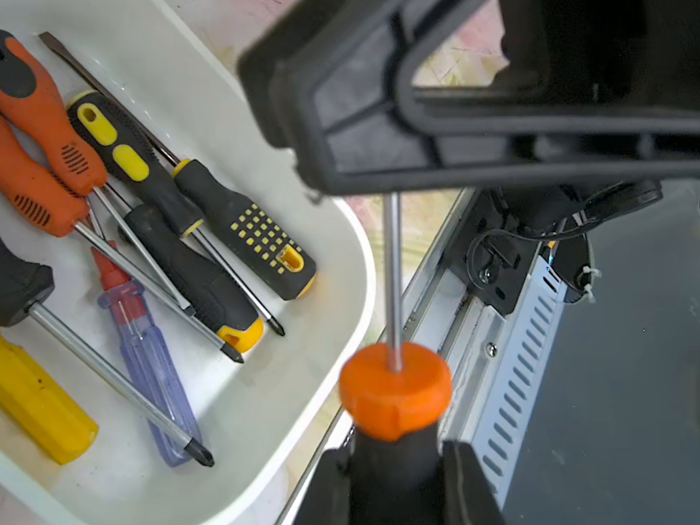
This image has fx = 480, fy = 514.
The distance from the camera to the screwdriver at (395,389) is 8.4 centimetres.
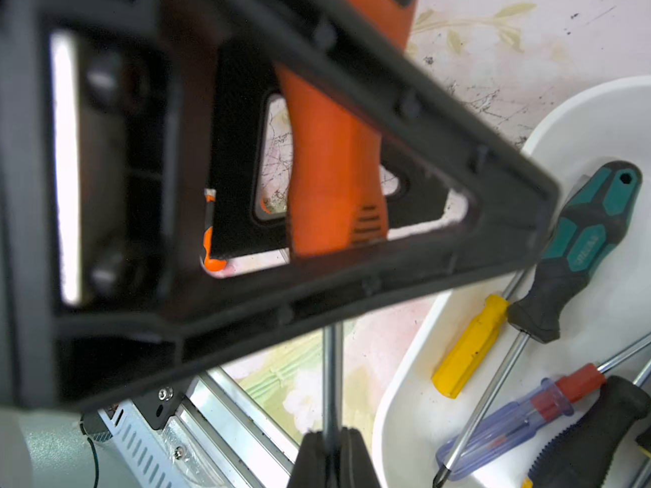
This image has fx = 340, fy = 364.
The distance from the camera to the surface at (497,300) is 21.5 centimetres.
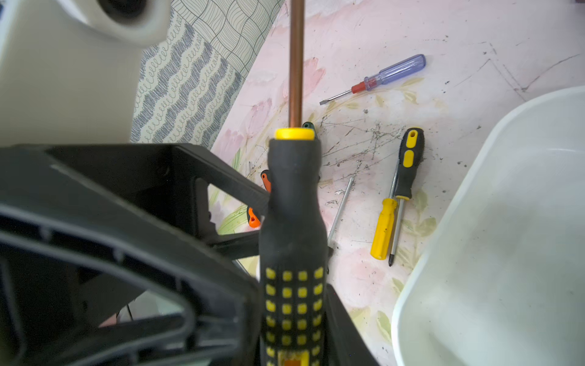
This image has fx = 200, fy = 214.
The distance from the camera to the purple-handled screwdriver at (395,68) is 30.4 centimetres.
